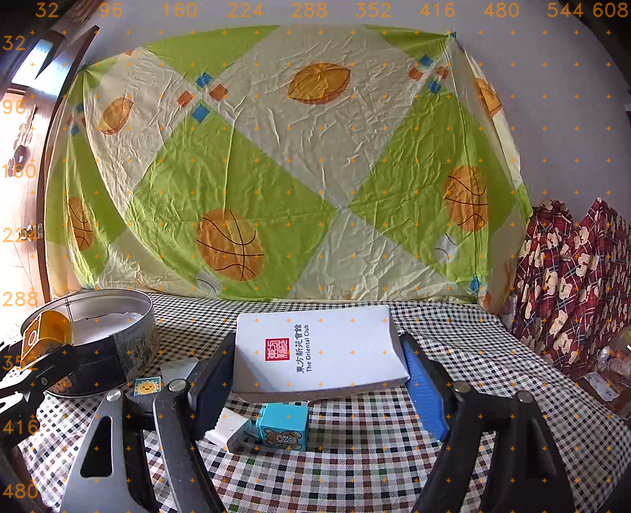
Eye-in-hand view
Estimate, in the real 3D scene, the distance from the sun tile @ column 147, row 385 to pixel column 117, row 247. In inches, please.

Roughly 20.0 inches

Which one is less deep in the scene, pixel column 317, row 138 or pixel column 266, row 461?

Pixel column 266, row 461

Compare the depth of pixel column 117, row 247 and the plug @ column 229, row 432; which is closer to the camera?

The plug @ column 229, row 432

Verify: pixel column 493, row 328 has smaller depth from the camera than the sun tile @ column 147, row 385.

No

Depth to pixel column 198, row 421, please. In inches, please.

Roughly 2.4 inches

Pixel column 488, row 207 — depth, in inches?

Roughly 19.0 inches

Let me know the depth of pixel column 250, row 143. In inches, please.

Roughly 17.4 inches

